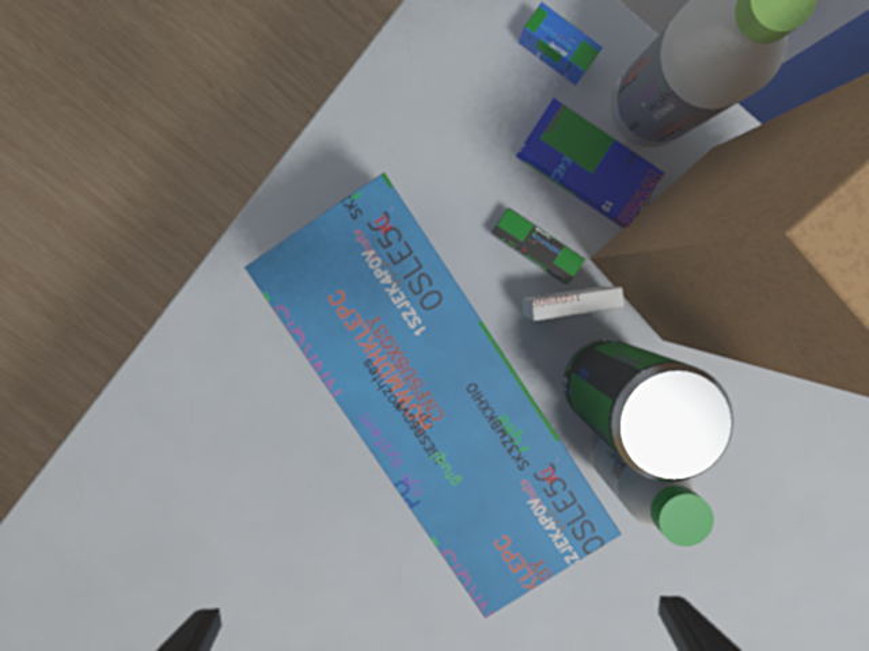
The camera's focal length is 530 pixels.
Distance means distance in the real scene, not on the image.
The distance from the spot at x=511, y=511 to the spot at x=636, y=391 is 9.6cm.
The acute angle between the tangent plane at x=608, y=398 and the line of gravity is 0°.
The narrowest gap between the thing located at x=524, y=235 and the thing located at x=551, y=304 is 0.6cm.
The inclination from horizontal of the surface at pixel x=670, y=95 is 90°.
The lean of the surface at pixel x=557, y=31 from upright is 90°.
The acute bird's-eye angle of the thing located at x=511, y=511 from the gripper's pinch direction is 58°.
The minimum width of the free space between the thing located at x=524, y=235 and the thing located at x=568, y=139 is 3.6cm.
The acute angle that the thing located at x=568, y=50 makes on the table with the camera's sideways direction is 35°.
